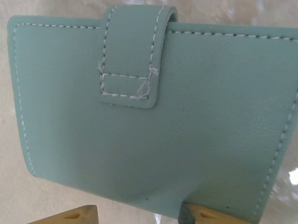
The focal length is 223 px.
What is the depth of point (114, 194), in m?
0.10
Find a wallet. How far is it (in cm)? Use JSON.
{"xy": [157, 113], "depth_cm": 7.4}
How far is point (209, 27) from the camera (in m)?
0.06
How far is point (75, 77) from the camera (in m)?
0.08
